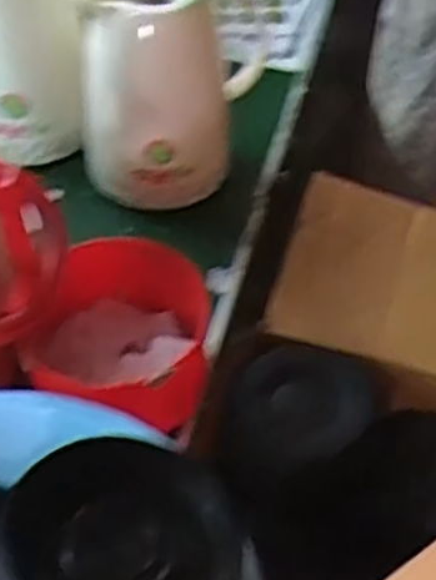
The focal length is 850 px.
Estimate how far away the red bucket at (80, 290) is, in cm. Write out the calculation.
Endpoints: (25, 343), (200, 402)
Physical size ≈ 17.5 cm
Size in the image = √((200 - 25)² + (402 - 343)²) = 185 px
Depth = focal length × physical size / size in the image = 850 × 17.5 / 185 = 80.4 cm
